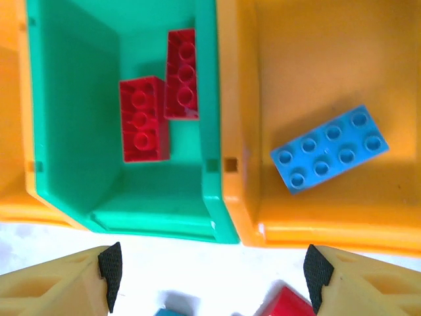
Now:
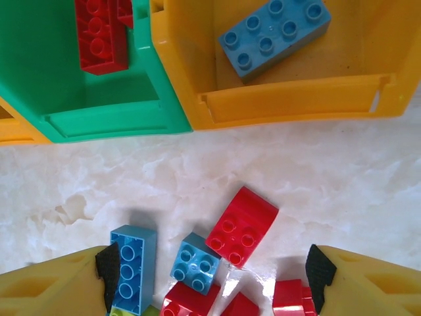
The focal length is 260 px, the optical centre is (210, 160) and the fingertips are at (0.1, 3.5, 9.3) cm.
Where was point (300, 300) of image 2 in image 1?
out of view
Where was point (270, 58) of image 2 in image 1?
[324, 179]
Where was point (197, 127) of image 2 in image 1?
[248, 245]
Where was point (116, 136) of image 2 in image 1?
[159, 236]
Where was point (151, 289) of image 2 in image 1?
out of view
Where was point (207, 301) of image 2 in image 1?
out of view
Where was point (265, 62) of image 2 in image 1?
[318, 183]
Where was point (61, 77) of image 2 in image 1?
[103, 167]
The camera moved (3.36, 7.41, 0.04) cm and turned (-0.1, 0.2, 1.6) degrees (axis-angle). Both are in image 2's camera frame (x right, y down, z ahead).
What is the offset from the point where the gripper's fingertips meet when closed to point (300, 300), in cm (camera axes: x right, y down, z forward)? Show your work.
In image 1: out of view, so can't triangulate
Depth ≈ 16.0 cm
Right of the camera = (x − centre x) × depth / focal length = (300 − 210) × 16.0 / 260 = 5.5 cm
Down from the camera = (y − centre y) × depth / focal length = (300 − 160) × 16.0 / 260 = 8.6 cm
From the fingertips = (right, down, depth) − fingertips = (5.5, 8.6, 16.0) − (0.1, 3.5, 9.3) = (5.4, 5.1, 6.7) cm
Between the fingers? no
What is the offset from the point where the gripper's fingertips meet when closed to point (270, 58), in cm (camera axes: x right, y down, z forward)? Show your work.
In image 1: (324, 179)
Lens distortion: small
Without the rotation = (324, 179) rotated by (0.1, -0.2, -1.6) degrees = (323, 175)
Parallax in y = 175 − 58 = 117 px
Pixels from centre = 175 − 160 = 15 px
Depth = (focal length × move down − pixels from centre × move ahead) / parallax = (260 × 7.41 − 15 × 0.04) / 117 = (1926.6 − 0.6) / 117 = 1926 / 117 = 16.5 cm
Right of the camera = (x − centre x) × depth / focal length = (270 − 210) × 16.5 / 260 = 3.8 cm
Down from the camera = (y − centre y) × depth / focal length = (58 − 160) × 16.5 / 260 = -6.5 cm
From the fingertips = (right, down, depth) − fingertips = (3.8, -6.5, 16.5) − (0.1, 3.5, 9.3) = (3.7, -10.0, 7.2) cm
Between the fingers? no
